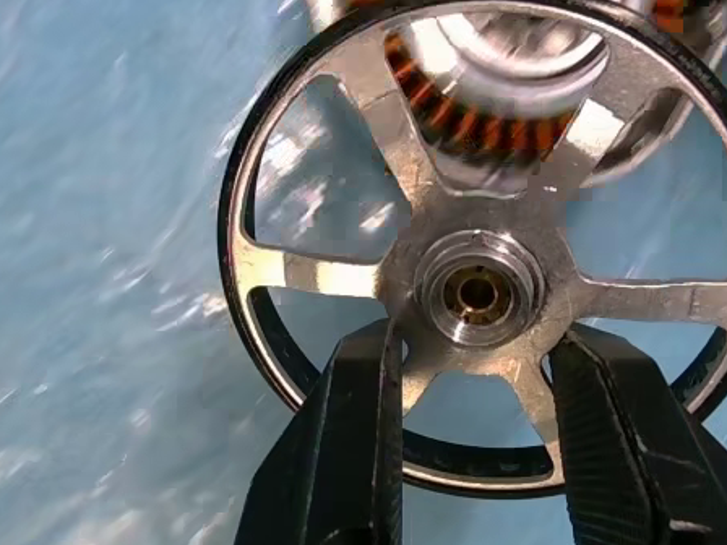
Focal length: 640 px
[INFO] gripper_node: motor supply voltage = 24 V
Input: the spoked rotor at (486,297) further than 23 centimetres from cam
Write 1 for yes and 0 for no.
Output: 0
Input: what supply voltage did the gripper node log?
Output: 24 V
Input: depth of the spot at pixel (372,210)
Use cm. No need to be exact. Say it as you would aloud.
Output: Sixteen centimetres.
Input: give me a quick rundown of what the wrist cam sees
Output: Two black gripper fingers come in from the bottom, at a silver spoked wheel-like part with a dark rim and a brass-coloured center. Behind it at the top is a blurry round metal part with copper windings. Everything is over a shiny light-blue surface.
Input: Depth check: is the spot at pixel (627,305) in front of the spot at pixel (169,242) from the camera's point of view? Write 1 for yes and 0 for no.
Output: 1
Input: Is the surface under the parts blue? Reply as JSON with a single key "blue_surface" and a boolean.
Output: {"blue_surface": true}
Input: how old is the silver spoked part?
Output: Can't tell from the photo.
